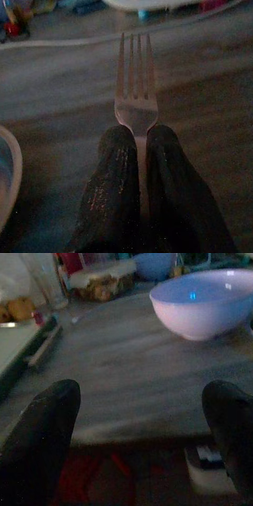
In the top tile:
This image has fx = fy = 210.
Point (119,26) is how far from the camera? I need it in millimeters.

303 mm

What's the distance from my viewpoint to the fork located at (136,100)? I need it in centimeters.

12.7 cm

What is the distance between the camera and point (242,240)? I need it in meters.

0.096 m

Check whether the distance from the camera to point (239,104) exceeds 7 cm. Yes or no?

yes

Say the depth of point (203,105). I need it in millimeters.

164 mm

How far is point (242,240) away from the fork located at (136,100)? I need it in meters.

0.086 m

